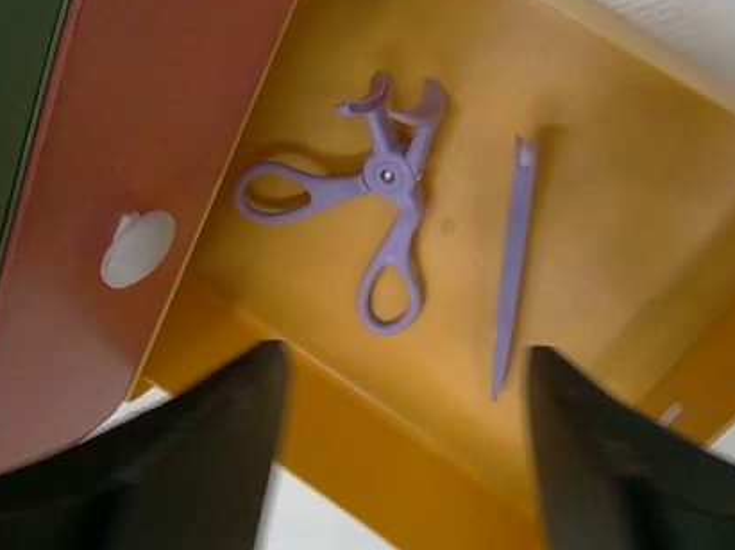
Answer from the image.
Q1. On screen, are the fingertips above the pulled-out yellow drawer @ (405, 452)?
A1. yes

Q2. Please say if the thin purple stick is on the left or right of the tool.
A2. right

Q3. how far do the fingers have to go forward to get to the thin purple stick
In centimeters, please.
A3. 8.2

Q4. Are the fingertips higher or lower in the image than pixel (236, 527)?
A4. higher

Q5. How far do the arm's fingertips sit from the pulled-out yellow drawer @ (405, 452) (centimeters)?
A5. 14.4

